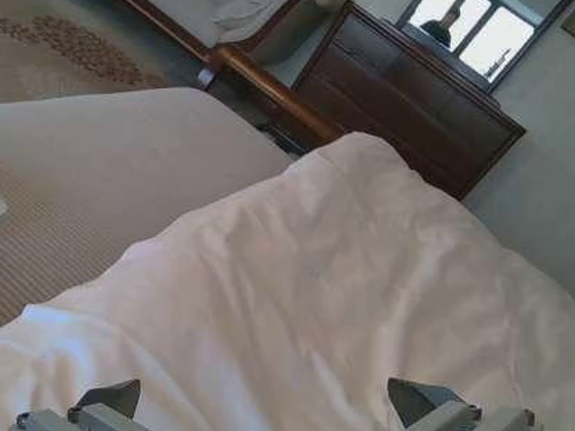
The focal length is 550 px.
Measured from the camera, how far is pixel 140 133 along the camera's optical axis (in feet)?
3.771

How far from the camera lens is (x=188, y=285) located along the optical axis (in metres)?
0.448

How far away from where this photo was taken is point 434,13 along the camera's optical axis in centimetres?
321.5

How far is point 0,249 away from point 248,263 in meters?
0.313

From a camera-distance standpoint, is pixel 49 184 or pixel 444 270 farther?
pixel 444 270

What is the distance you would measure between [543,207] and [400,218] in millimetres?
2503

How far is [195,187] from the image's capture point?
1097 mm

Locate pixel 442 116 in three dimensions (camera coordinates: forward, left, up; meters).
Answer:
(2.927, -0.785, 0.499)

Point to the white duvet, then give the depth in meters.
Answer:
(344,286), 0.715 meters

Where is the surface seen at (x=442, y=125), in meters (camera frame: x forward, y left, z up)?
(2.935, -0.788, 0.458)

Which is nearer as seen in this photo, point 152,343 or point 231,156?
point 152,343

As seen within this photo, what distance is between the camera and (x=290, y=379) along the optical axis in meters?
0.486

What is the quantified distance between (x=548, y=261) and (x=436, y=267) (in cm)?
273.7

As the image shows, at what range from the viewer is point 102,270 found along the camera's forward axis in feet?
2.366

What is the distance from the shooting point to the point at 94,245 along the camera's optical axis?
753 millimetres

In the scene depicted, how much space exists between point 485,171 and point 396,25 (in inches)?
39.41

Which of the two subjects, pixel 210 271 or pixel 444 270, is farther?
pixel 444 270

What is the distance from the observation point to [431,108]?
2.931 metres
